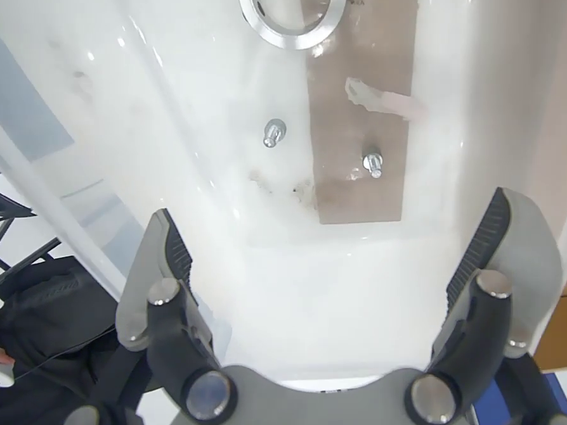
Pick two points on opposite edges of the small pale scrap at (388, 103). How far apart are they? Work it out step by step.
Physical size ≈ 5.1 cm
Opposite edges: (345, 89), (425, 115)
Apparent size = sqrt((425 - 345)^2 + (115 - 89)^2) = 84 px
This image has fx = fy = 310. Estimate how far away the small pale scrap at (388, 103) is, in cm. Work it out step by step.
Distance = focal length * physical size / apparent size = 310 * 5.1 / 84 = 18.8 cm
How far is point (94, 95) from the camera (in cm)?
13.3
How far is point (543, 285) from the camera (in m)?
0.081
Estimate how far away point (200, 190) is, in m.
0.222
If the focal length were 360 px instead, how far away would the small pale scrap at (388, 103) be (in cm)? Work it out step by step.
Distance = focal length * physical size / apparent size = 360 * 5.1 / 84 = 21.9 cm
